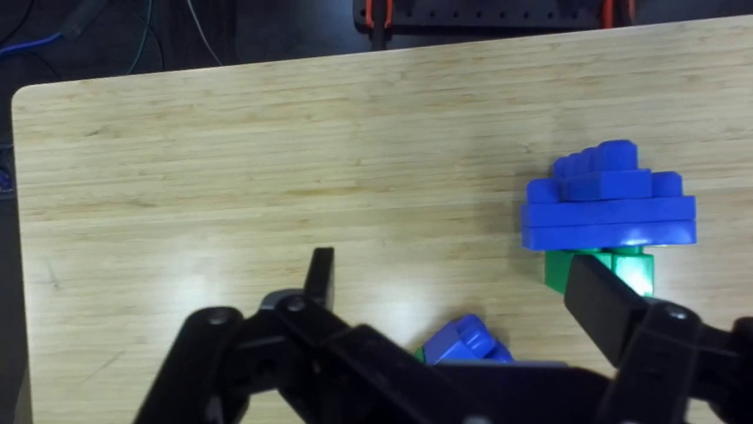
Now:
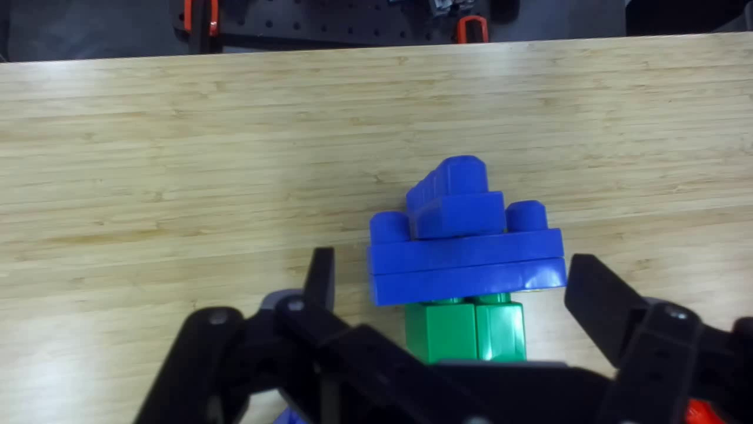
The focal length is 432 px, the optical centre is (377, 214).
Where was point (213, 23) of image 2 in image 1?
[388, 18]
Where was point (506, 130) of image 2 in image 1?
[648, 106]
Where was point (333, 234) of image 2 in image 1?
[487, 193]
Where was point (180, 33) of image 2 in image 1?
[360, 26]
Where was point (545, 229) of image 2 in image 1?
[680, 196]
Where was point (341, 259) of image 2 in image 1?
[493, 213]
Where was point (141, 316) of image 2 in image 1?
[347, 248]
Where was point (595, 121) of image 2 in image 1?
[741, 96]
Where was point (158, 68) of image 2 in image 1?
[357, 62]
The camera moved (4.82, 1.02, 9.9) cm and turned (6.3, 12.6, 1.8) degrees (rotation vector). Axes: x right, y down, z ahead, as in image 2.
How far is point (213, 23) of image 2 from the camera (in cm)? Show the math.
Same point in image 1: (388, 18)
Lens distortion: small
Without the rotation = (388, 18) rotated by (-6.3, -12.6, -1.8) degrees = (288, 71)
Disparity in x = 288 − 213 = 75 px
Pixels from centre = 288 − 377 = -89 px
Depth = (focal length × move right − pixels from centre × move ahead) / disparity = (432 × 4.82 − (-89) × 9.9) / 75 = (2082.24 − (-881.1)) / 75 = 2963.34 / 75 = 39.5 cm
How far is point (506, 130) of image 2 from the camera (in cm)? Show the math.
Same point in image 1: (648, 106)
Lens distortion: small
Without the rotation = (648, 106) rotated by (-6.3, -12.6, -1.8) degrees = (524, 158)
Disparity in y = 158 − 130 = 28 px
Pixels from centre = 158 − 214 = -56 px
Depth = (focal length × move down − pixels from centre × move ahead) / disparity = (432 × 1.02 − (-56) × 9.9) / 28 = (440.64 − (-554.4)) / 28 = 995.04 / 28 = 35.5 cm
